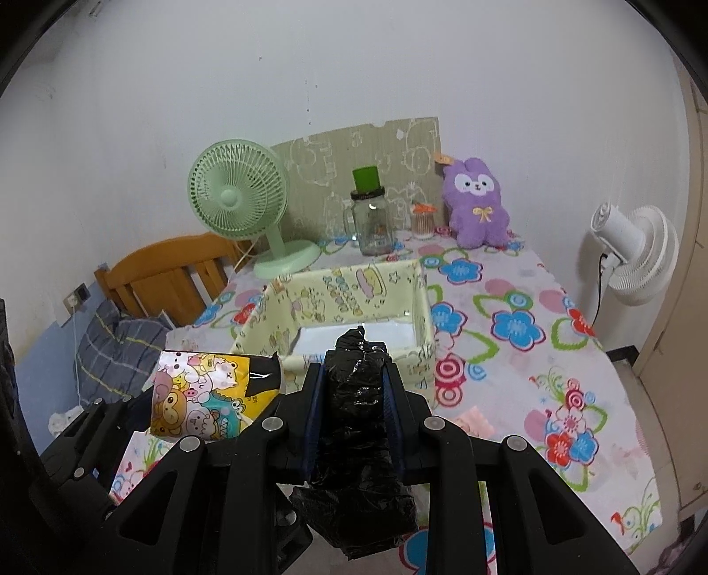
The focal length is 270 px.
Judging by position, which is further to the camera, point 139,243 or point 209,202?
point 139,243

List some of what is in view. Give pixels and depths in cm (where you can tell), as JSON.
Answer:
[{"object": "flowered tablecloth", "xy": [522, 336], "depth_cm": 30.7}, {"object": "purple plush rabbit", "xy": [478, 204], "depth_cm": 49.3}, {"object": "white fan", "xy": [637, 252]}, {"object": "green fan", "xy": [239, 199], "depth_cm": 45.0}, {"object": "open pale-yellow storage box", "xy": [425, 305], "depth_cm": 25.0}]

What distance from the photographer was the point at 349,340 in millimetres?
127

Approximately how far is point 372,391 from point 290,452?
0.048m

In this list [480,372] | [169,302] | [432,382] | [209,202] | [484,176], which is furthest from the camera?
[169,302]

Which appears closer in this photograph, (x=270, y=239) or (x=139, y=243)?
(x=270, y=239)

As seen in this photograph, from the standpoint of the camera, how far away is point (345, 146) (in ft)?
1.892

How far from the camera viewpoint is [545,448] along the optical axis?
18.4cm

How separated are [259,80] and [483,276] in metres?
0.685

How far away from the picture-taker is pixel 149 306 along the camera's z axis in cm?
95.2

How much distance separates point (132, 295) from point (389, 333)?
1218 millimetres

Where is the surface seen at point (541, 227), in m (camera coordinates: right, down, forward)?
(0.524, -0.211, 0.601)

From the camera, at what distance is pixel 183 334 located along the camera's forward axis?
0.666 meters

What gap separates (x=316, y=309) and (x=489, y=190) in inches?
17.22

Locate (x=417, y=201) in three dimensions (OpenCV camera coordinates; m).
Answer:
(0.162, -0.253, 0.630)

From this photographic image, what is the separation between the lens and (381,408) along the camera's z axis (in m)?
0.107

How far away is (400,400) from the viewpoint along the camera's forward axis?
8.8cm

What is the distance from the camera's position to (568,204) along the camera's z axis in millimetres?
544
